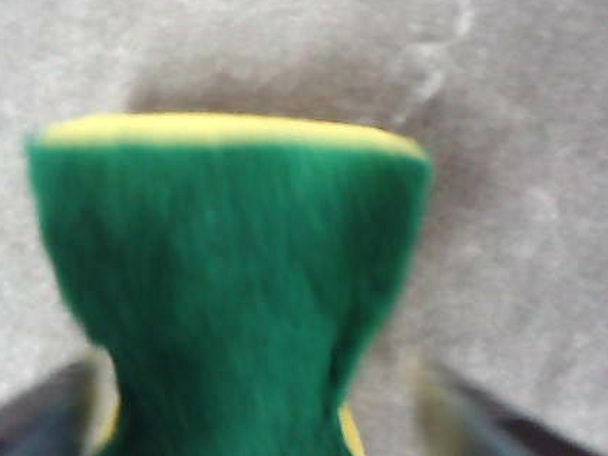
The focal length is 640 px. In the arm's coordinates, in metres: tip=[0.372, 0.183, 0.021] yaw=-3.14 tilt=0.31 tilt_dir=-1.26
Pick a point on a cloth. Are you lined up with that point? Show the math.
Cloth: pixel (230, 331)
Going straight down, the gripper lands at: (255, 368)
Gap right in the picture ≈ -0.002 m
Gap up in the picture ≈ 0.013 m
Picture right, in the arm's axes = (cos(yaw), sin(yaw)) = (cos(-3.14), sin(-3.14)) = (-1.000, -0.002)
Picture up, in the arm's axes = (-sin(yaw), cos(yaw)) = (0.002, -1.000)
Move = gap right · picture right + gap up · picture up = -0.002 · (-1.000, -0.002) + 0.013 · (0.002, -1.000) = (0.002, -0.013) m
Goal = tip + move = (0.372, 0.183) + (0.002, -0.013) = (0.374, 0.170) m
Distance to move = √(0.002² + (-0.013)²) = 0.013 m
Lined up (within 0.02 m)? 0.013 < 0.02, so yes
